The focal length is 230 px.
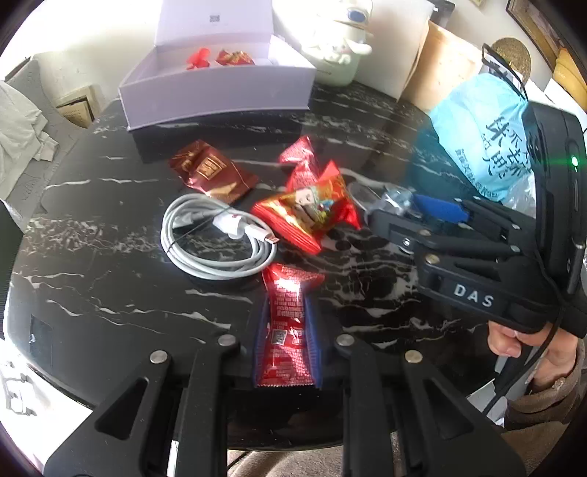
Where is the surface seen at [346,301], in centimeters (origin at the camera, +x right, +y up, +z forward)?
(4.0, -4.4, 14.2)

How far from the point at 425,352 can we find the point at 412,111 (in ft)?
1.34

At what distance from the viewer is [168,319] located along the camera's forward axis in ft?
0.39

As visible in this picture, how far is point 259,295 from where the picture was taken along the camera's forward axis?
0.11m

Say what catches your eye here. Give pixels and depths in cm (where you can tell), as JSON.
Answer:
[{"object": "red picture-printed snack pack", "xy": [312, 213], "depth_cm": 13.9}, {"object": "coiled white cable", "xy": [217, 239]}, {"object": "red snack sachet", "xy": [288, 330], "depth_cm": 11.4}, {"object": "blue plastic bag", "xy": [488, 136]}, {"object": "black marbled desk", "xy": [110, 294], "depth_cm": 11.6}, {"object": "brown foil packet", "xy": [211, 171], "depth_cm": 16.4}]

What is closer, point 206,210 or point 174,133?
point 206,210

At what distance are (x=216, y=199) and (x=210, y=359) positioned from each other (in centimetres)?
10.7

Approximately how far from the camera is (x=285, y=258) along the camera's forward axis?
0.15 meters

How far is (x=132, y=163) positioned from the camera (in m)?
0.17

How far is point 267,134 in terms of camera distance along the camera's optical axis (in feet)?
0.70

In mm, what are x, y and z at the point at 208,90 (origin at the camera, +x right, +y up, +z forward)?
(-83, 155, 195)

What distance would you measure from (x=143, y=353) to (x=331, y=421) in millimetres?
123

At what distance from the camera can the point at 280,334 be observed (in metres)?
0.11

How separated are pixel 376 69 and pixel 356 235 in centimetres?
35.5

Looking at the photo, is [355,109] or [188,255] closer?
[188,255]

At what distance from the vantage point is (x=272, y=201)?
0.464 feet

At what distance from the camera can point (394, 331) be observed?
135mm

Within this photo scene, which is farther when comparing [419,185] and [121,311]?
[419,185]
